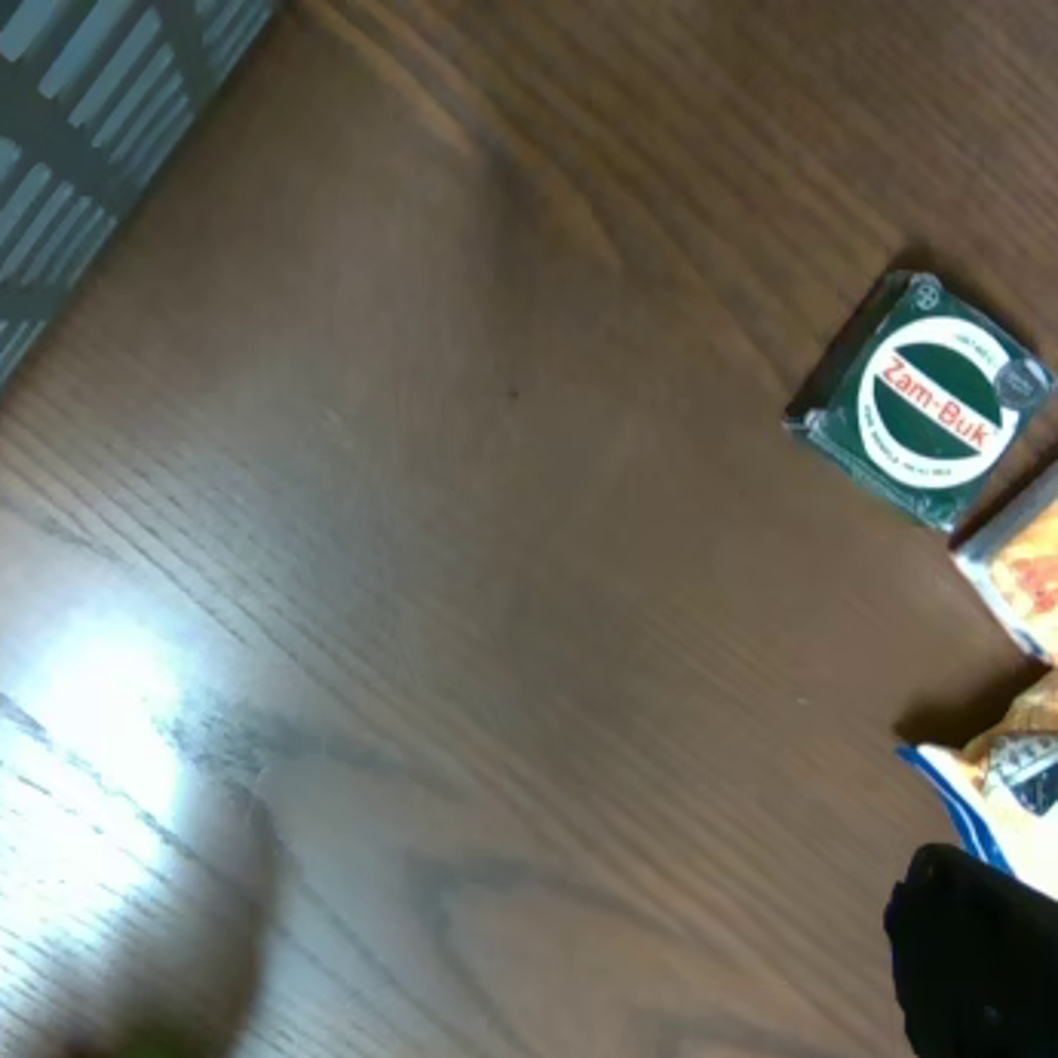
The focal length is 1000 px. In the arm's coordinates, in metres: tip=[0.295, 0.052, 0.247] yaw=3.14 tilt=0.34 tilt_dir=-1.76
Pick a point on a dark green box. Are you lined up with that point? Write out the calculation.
Dark green box: at (918, 403)
Where the gripper would land: (350, 561)
Error right in the picture ~ 0.187 m
Error up in the picture ~ 0.057 m
Picture right, in the arm's axes = (cos(yaw), sin(yaw)) = (cos(3.14), sin(3.14)) = (-1.000, 0.002)
Picture up, in the arm's axes = (-sin(yaw), cos(yaw)) = (-0.002, -1.000)
Move = error right * picture right + error up * picture up = 0.187 * (-1.000, 0.002) + 0.057 * (-0.002, -1.000) = (-0.187, -0.057) m
Target = tip + move = (0.295, 0.052) + (-0.187, -0.057) = (0.108, -0.005) m
Distance to move = sqrt((-0.187)**2 + (-0.057)**2) = 0.195 m
Lined up (within 0.02 m)? 0.195 >= 0.02, so no
